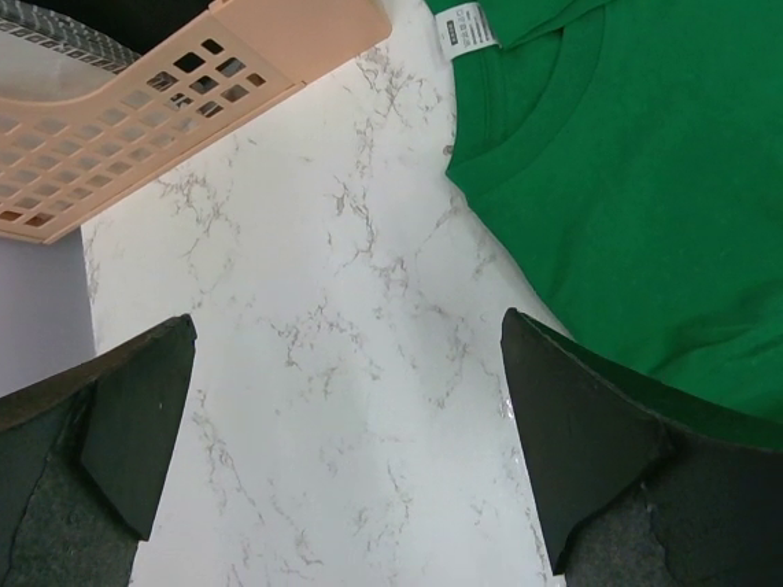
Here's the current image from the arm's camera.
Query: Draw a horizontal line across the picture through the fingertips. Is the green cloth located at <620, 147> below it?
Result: No.
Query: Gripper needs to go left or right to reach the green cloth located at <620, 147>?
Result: Right, judging by the image.
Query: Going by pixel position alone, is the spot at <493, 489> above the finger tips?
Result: No.
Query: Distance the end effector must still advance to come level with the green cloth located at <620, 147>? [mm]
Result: About 126 mm, forward only.
